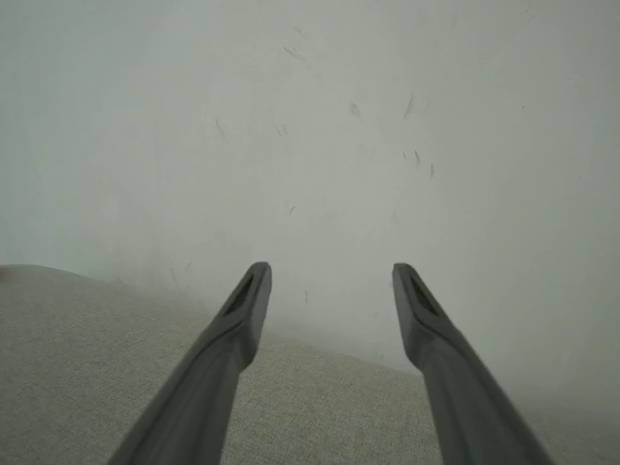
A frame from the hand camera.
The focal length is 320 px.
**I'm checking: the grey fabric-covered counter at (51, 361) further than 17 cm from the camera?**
Yes.

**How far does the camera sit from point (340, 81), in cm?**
33.9

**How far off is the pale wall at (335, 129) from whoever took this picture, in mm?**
355

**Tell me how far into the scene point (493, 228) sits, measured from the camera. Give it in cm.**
31.1

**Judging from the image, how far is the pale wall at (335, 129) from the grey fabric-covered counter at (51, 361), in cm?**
35.3

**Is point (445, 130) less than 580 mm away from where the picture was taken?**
Yes.

